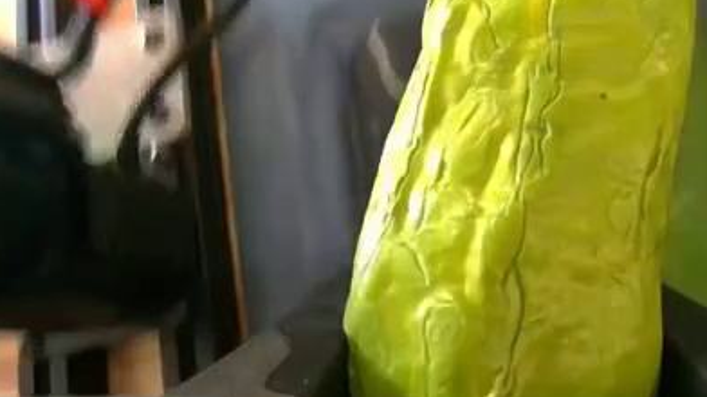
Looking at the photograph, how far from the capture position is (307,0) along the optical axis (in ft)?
0.78

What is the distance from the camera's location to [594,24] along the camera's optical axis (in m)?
0.07

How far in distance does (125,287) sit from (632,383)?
0.536 feet

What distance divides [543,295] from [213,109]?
0.20 metres

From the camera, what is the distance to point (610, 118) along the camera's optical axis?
67 millimetres

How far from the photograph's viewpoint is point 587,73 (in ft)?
0.22

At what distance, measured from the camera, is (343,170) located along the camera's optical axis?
22.0cm

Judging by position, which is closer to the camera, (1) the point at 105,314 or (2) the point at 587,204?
(2) the point at 587,204

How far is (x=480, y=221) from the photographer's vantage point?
65 millimetres

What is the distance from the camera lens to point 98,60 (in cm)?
24.3

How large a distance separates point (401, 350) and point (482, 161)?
24 millimetres

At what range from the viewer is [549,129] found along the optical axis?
66mm

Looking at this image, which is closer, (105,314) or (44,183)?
(44,183)

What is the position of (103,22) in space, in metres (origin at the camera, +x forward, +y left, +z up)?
(0.250, 0.101, 0.072)

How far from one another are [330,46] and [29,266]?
0.13 m

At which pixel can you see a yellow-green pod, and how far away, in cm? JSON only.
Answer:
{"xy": [523, 188], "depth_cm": 6.4}

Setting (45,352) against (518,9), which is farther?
(45,352)

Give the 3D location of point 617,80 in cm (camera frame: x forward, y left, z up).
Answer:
(6.8, -3.2, 1.4)
